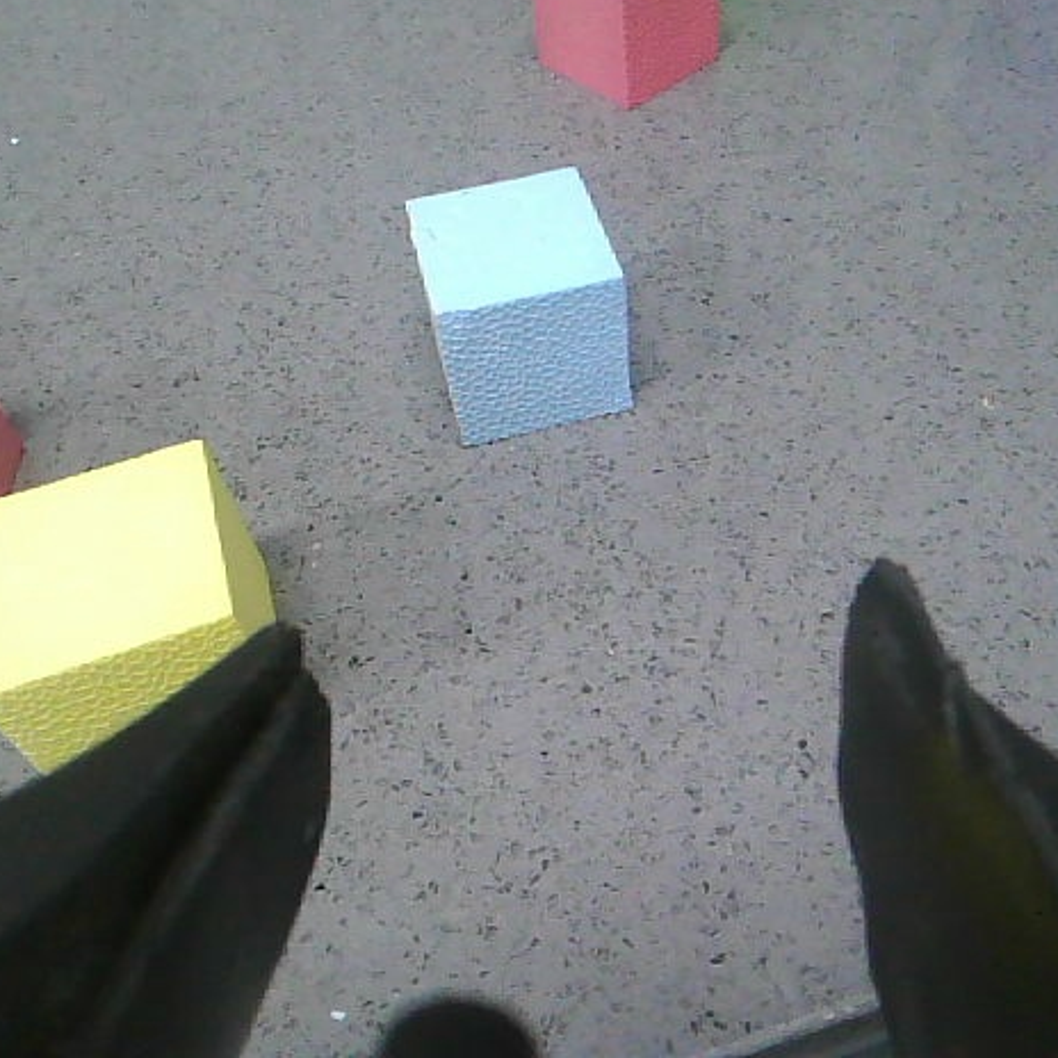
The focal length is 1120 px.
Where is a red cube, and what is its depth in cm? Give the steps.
Pixel: (628, 30)
Endpoints: (536, 35), (719, 35)
Apparent size = 719 − 536 = 183 px
True size ≈ 8.3 cm
Depth = focal length × true size ÷ apparent size = 1120 × 8.3 ÷ 183 = 50.8 cm
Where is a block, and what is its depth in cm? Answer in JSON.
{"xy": [119, 580], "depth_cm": 27.3}
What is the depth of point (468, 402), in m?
0.362
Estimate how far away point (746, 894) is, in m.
0.275
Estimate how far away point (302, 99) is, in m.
0.528
